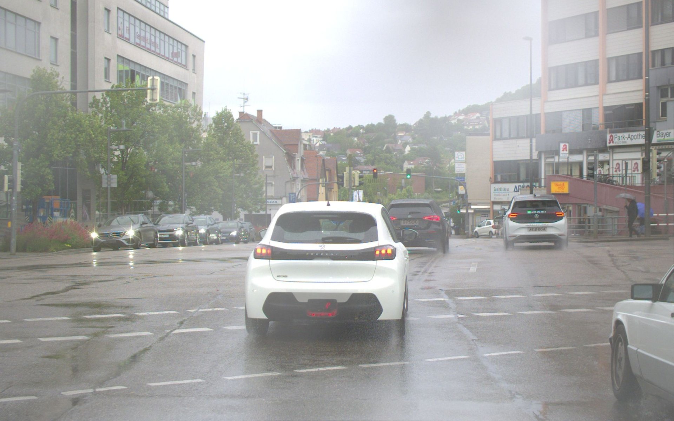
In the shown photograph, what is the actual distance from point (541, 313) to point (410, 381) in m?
4.34

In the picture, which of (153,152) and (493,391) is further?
(153,152)

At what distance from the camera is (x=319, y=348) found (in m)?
11.9

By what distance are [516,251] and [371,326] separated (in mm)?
19633

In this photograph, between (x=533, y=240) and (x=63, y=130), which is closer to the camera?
(x=533, y=240)

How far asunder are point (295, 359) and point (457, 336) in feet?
6.98

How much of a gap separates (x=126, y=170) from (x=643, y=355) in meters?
70.8

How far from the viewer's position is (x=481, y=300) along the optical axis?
1746cm

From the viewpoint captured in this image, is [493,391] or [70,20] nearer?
[493,391]

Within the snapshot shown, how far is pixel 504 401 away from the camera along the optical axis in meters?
9.08

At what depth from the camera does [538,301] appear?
1714 centimetres

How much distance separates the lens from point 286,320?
11.8m

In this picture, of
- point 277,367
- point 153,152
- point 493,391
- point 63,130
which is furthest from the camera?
point 153,152

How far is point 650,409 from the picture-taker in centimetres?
838

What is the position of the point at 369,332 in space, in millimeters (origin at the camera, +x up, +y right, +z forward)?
(-1233, 338, 11819)

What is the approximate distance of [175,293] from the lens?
18297 mm

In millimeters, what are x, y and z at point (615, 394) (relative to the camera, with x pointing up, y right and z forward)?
(-1450, 2178, 9334)

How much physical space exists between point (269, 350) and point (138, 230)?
36047 mm

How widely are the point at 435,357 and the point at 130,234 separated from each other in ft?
120

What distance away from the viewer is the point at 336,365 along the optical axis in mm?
11429

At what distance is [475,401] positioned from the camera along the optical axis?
9032 millimetres

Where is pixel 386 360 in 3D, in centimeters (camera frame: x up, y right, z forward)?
(-146, 49, 1142)

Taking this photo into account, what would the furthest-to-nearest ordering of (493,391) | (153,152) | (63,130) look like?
(153,152)
(63,130)
(493,391)
